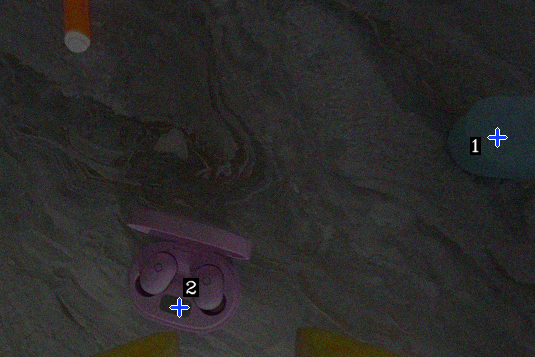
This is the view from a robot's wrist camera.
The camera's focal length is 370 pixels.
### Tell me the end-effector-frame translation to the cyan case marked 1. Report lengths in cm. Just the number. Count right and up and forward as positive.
[+13.6, +2.5, +11.6]

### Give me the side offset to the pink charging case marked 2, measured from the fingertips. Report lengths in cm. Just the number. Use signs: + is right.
-2.8

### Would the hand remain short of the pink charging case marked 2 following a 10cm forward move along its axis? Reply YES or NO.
NO

